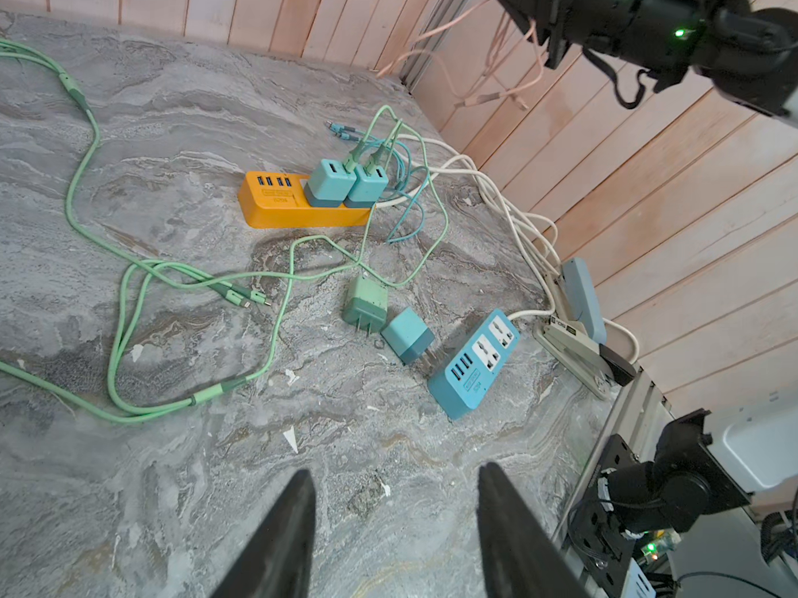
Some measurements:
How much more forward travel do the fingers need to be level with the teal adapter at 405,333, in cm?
26.3cm or so.
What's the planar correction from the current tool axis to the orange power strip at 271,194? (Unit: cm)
You'd move 13.0cm to the left and 3.5cm down.
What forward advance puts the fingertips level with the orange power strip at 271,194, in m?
Close to 0.321m.
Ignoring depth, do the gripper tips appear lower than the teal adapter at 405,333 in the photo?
Yes.
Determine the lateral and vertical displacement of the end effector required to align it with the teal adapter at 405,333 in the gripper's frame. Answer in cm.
It's 0.8cm to the right and 15.6cm down in the gripper's frame.
